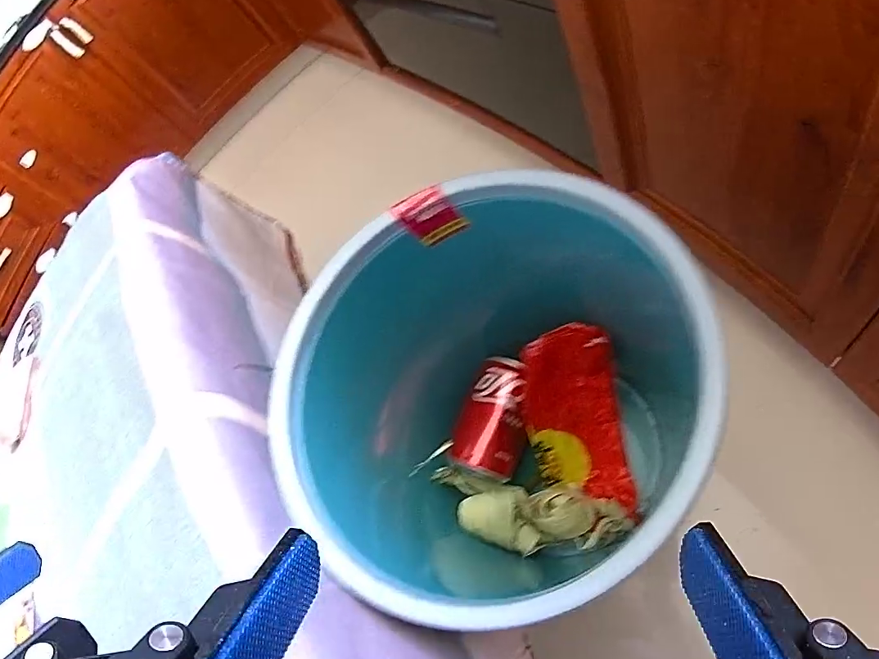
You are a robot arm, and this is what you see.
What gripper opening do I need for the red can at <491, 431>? 2 inches
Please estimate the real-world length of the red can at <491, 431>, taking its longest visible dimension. 4 inches
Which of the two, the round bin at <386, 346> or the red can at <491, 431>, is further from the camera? The red can
